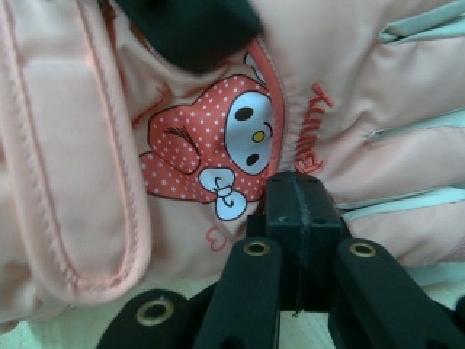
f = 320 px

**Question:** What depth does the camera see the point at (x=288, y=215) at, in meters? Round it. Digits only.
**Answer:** 0.07

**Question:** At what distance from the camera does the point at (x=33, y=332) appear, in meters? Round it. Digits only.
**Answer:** 0.13

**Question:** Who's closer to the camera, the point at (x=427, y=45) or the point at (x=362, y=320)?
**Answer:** point at (x=362, y=320)

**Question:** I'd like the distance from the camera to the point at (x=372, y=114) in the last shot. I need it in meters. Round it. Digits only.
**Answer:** 0.09

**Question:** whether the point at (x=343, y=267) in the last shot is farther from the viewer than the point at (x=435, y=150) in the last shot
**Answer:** nope

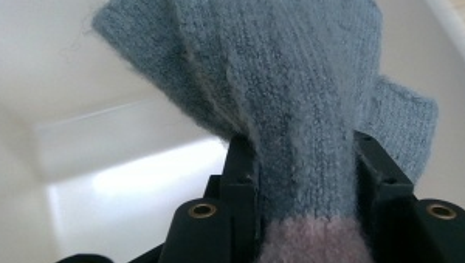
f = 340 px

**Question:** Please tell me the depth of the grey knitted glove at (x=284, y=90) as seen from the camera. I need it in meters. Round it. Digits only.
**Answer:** 0.09

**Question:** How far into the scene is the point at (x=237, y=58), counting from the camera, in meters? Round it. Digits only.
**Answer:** 0.09

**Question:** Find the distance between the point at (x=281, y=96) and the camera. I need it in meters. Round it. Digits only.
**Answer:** 0.09

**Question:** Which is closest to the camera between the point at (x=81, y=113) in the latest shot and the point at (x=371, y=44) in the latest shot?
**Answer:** point at (x=371, y=44) in the latest shot

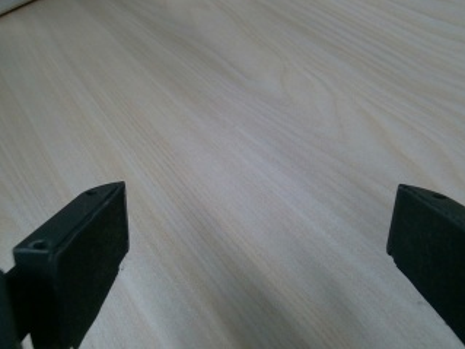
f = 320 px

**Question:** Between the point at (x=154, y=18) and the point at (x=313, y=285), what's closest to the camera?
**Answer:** point at (x=313, y=285)

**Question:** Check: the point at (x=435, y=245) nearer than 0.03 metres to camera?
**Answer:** nope

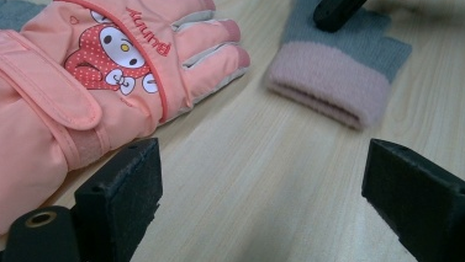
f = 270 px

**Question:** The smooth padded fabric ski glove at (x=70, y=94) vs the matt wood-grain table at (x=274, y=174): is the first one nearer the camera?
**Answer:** yep

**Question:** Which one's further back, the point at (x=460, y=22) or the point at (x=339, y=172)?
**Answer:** point at (x=460, y=22)

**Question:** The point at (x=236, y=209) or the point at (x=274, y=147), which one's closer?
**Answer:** point at (x=236, y=209)

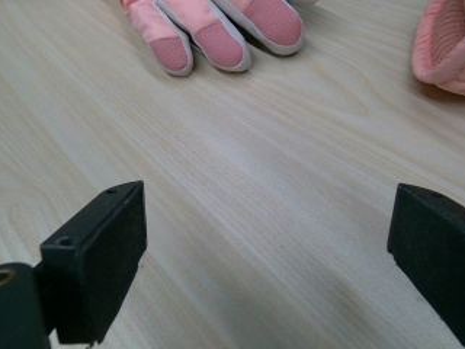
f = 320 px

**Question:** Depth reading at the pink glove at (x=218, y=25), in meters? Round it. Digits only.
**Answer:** 0.19

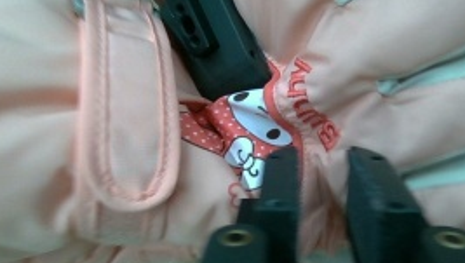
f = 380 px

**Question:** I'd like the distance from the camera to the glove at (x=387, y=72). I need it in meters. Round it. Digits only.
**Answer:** 0.08

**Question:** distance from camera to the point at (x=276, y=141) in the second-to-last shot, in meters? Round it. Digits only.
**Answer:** 0.17

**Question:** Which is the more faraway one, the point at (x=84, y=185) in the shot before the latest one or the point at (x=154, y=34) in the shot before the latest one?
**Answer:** point at (x=154, y=34) in the shot before the latest one

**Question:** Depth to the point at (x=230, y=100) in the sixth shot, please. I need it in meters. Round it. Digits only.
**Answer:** 0.11

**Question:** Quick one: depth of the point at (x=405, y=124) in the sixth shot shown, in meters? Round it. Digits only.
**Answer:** 0.09

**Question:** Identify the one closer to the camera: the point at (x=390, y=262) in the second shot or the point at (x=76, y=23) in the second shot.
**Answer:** point at (x=390, y=262) in the second shot

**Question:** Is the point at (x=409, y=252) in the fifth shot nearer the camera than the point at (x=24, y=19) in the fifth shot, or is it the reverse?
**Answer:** point at (x=409, y=252) in the fifth shot

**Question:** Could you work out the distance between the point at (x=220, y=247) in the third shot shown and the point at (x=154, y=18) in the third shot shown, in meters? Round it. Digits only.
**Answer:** 0.19

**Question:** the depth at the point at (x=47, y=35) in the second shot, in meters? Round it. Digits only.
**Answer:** 0.20

